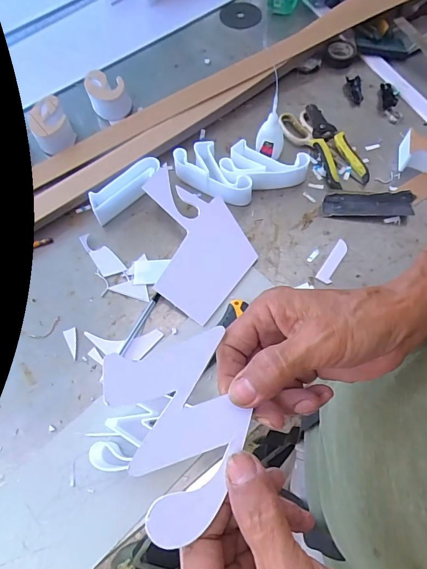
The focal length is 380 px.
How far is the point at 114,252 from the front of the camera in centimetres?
57.3

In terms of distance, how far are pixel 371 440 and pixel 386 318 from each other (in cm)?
10.4

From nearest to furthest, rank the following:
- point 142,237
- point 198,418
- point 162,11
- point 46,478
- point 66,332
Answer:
point 198,418 → point 46,478 → point 66,332 → point 142,237 → point 162,11

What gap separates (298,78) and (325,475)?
69.2cm

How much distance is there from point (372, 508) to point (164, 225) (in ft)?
1.499

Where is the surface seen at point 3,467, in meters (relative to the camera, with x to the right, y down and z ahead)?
(-0.252, 0.219, 0.453)

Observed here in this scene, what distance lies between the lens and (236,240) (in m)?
0.567

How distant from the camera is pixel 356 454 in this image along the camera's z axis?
0.920 feet

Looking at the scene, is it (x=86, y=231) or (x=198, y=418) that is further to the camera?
(x=86, y=231)

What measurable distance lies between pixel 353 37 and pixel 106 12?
52.6cm

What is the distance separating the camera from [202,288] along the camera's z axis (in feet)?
1.755

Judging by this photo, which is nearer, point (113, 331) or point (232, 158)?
point (113, 331)

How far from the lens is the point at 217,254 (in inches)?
21.82

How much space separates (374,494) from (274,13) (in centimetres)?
89.4

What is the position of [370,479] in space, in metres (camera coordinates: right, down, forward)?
(0.111, 0.137, 0.267)

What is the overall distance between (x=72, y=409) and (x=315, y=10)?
909 mm

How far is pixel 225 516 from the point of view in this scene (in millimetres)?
207

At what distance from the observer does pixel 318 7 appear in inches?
31.83

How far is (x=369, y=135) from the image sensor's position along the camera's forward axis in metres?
0.661

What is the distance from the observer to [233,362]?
0.243 m

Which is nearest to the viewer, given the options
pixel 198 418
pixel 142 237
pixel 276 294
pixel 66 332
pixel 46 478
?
pixel 198 418

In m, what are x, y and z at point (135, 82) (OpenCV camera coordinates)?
(-0.147, -0.380, 0.713)

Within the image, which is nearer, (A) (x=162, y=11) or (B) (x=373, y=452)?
(B) (x=373, y=452)
